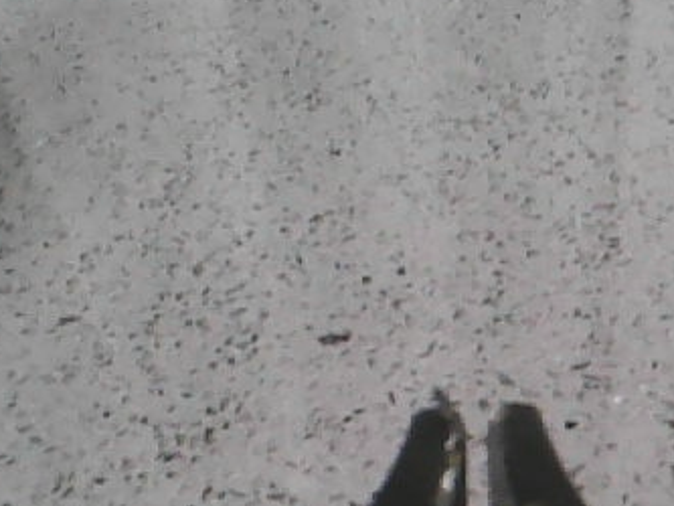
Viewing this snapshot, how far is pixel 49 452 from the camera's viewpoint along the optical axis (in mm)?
181

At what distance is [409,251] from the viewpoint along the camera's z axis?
0.694 feet

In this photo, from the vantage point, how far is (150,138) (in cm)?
26.1

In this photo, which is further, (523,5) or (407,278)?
(523,5)

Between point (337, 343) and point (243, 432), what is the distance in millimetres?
26

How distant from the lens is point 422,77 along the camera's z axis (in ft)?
0.890

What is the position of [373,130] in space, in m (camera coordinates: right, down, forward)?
(0.009, -0.031, 0.253)

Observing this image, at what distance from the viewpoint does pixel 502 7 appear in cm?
30.0

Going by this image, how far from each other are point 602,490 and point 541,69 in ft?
0.464

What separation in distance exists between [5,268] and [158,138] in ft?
0.177

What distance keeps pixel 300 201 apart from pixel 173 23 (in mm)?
111

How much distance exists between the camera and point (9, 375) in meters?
0.198

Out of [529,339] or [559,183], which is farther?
[559,183]

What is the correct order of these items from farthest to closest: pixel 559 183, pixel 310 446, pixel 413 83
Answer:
pixel 413 83 > pixel 559 183 > pixel 310 446

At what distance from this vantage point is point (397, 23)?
0.299 m

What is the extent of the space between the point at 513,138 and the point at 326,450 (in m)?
0.103

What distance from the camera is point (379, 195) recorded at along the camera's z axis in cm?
23.0

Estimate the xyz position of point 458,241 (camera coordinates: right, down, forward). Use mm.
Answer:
(26, -2, 213)

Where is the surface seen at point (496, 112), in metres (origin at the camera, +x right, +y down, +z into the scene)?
(0.041, -0.036, 0.253)

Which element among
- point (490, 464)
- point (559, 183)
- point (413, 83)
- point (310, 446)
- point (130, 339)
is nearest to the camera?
point (490, 464)

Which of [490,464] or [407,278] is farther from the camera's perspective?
[407,278]

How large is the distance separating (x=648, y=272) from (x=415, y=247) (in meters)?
0.049

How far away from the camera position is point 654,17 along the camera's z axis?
0.933ft
